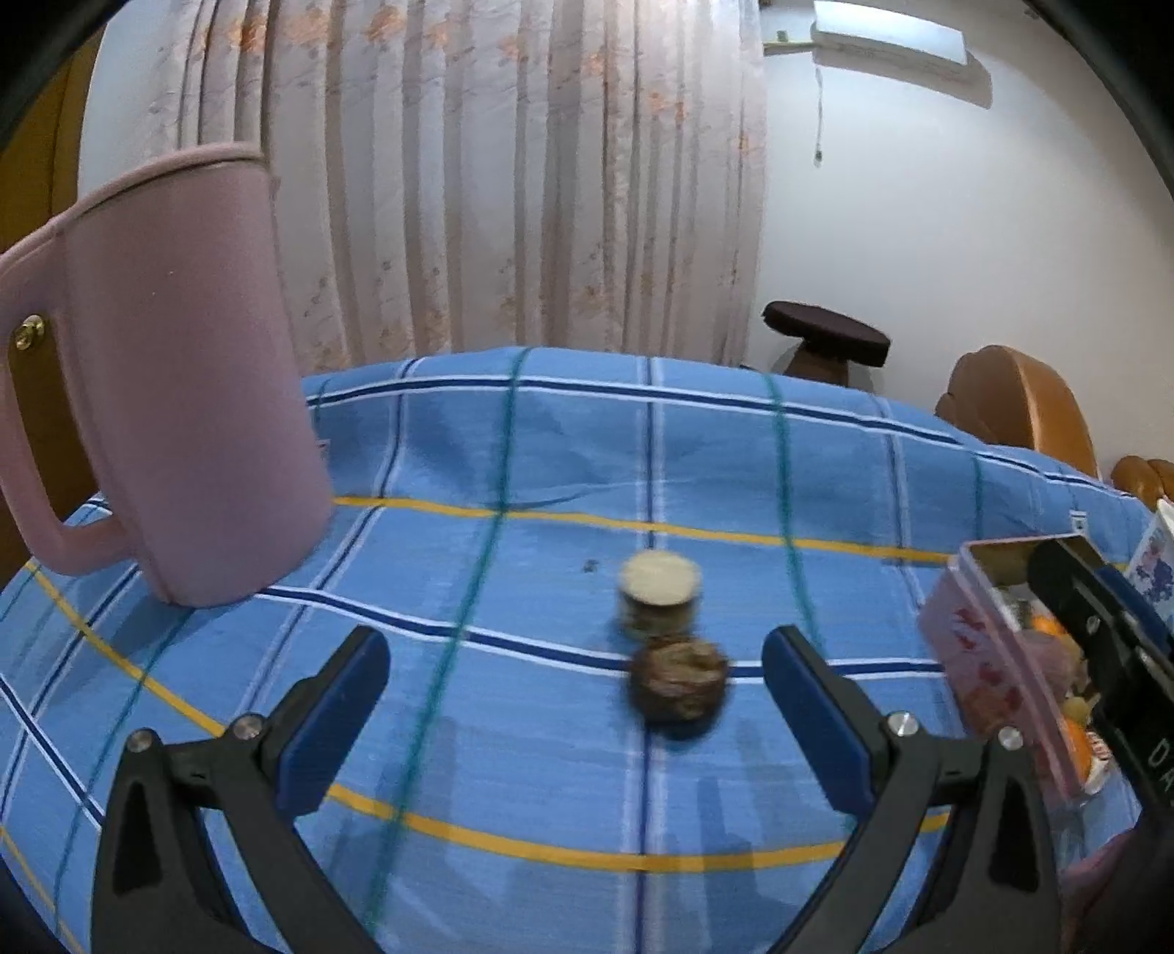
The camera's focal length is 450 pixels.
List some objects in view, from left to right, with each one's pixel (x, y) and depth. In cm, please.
- beige round cork: [660, 590]; 16.7 cm
- dark brown stool: [831, 340]; 154.3 cm

